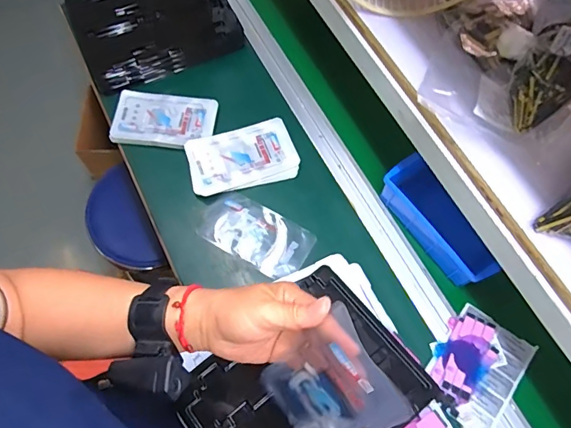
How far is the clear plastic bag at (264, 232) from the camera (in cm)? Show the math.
Opposite edges: (207, 207), (304, 264)
True size ≈ 17.5 cm
Size in pixels = √((304 − 207)² + (264 − 207)²) = 113 px
Focal length ≈ 440 px
Distance = focal length × true size ÷ size in pixels = 440 × 17.5 ÷ 113 = 68.1 cm
